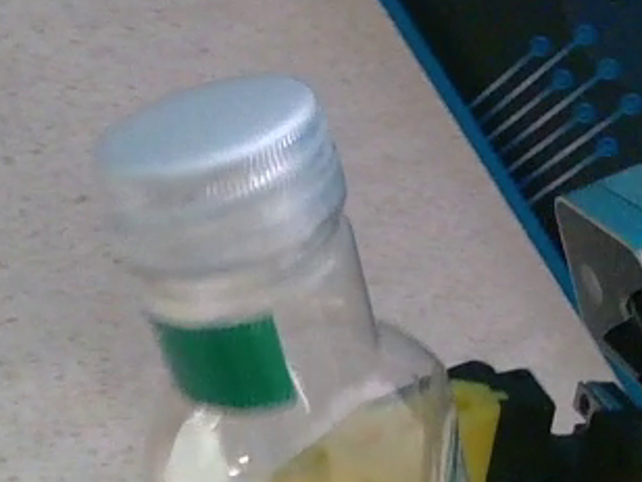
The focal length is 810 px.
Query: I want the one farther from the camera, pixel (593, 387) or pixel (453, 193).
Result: pixel (453, 193)
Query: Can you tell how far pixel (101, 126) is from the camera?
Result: 0.522 metres
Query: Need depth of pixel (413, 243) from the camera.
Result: 0.639 metres
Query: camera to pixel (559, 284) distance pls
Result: 0.731 metres
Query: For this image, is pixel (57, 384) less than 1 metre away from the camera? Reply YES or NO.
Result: YES
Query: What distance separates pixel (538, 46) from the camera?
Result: 0.734 metres
